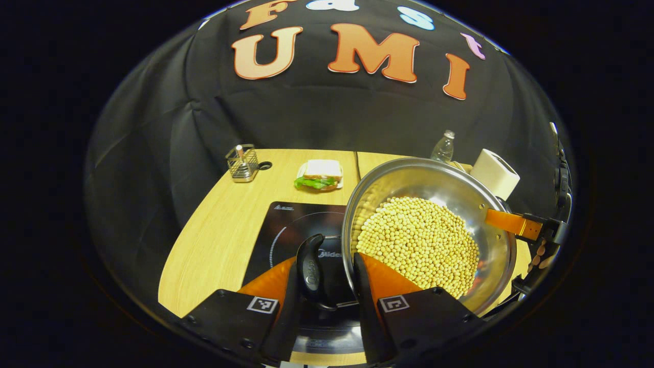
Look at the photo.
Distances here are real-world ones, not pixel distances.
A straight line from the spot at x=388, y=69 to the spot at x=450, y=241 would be 0.679 m long.
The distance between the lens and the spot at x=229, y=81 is 0.502 m.
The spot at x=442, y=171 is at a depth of 0.214 m.
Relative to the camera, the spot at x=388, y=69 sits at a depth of 0.461 m.
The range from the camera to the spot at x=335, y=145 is 0.737 m.
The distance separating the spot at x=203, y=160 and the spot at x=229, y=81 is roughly 0.468 m.
